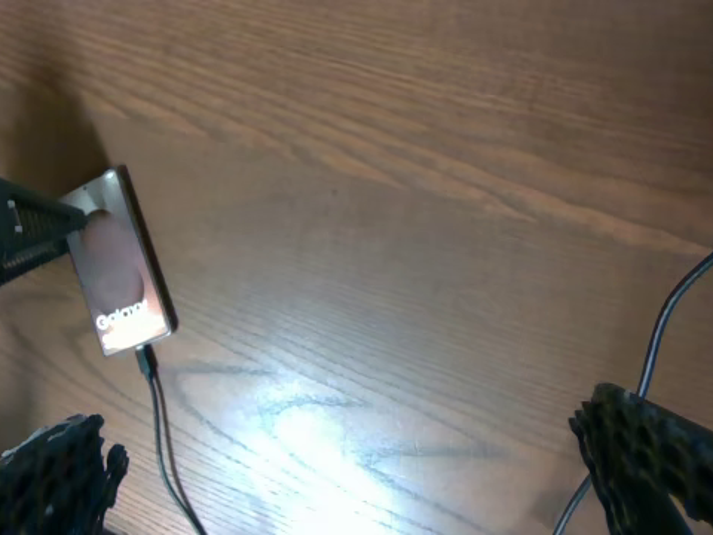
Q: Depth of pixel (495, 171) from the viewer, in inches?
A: Approximately 15.3 in.
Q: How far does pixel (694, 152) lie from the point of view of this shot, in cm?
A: 36.7 cm or so.
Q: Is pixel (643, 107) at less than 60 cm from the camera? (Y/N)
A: Y
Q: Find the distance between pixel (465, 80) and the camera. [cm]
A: Pixel (465, 80) sits about 39.1 cm away.
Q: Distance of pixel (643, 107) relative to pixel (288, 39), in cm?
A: That's roughly 28.7 cm.
